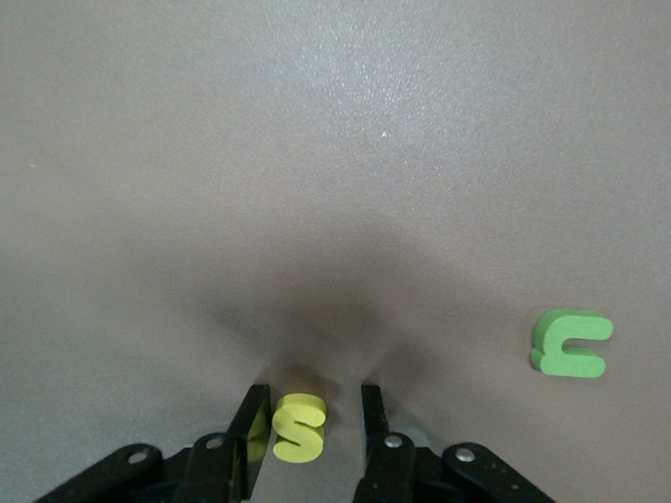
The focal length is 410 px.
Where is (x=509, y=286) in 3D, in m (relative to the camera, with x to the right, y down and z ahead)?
(0.062, 0.011, 0.147)

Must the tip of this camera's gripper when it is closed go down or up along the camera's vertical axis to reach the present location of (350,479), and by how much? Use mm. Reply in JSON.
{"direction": "down", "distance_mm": 27}

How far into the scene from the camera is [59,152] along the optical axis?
13.8 centimetres

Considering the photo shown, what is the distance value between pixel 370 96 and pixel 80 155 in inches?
3.98

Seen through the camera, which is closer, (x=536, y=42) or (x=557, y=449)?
(x=536, y=42)

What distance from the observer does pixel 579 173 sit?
0.14 m

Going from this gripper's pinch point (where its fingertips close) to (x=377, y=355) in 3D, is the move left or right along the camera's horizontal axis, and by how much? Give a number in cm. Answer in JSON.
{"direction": "right", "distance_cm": 2.5}

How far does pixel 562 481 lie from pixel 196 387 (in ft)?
0.49

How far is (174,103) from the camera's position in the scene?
0.14 metres

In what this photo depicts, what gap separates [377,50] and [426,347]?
10.5 centimetres

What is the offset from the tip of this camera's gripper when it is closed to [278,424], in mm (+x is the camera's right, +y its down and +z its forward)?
(-12, 0, -15)

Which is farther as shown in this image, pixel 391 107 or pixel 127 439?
pixel 127 439

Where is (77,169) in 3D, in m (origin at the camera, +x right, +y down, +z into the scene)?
(-0.090, -0.030, 0.139)

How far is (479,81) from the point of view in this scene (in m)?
0.13

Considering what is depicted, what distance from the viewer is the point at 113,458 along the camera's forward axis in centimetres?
10.8

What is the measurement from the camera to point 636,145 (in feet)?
0.45

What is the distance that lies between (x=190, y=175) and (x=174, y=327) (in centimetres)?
5.6

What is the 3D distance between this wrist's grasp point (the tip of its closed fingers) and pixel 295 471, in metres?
0.03

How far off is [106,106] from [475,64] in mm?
124

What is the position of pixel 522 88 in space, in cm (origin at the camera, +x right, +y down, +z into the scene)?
(6.1, -5.6, 13.4)

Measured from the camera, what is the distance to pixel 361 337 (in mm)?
150

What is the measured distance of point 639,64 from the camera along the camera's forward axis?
0.436 ft

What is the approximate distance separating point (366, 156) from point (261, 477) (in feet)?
0.43

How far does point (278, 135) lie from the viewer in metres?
0.14
